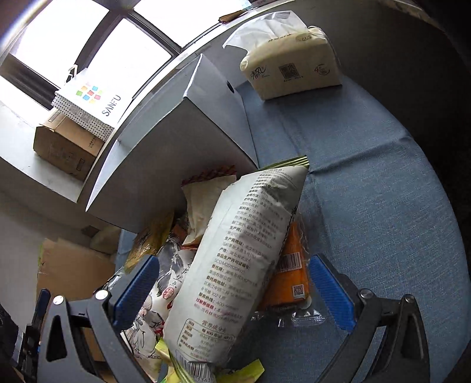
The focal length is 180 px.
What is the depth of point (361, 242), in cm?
11.5
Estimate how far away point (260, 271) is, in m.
0.101
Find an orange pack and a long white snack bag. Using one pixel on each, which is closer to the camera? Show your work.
Orange pack: at (294, 270), depth ~ 12.9 cm
Long white snack bag: at (235, 265), depth ~ 9.8 cm
Compare the depths: 9.8 < 12.9
Answer: long white snack bag
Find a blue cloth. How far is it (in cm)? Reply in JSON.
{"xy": [367, 176], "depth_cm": 12.8}
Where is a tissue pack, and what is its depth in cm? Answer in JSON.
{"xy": [291, 70], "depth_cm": 18.8}
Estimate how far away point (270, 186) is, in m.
0.119
